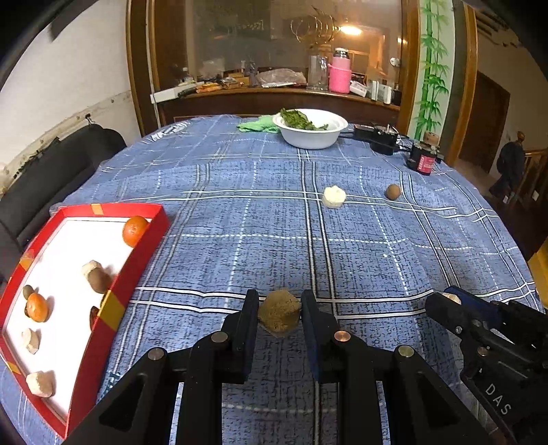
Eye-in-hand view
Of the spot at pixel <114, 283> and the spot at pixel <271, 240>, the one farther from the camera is the spot at pixel <271, 240>.
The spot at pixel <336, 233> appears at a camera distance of 215 mm.
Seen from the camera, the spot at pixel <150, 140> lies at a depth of 466 mm.
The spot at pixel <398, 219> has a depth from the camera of 231 mm.
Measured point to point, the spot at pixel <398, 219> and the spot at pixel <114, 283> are 307 mm apart.
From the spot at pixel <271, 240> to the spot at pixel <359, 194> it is 150 mm.
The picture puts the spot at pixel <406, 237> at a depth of 207 mm.
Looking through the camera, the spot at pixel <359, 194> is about 269 mm away.
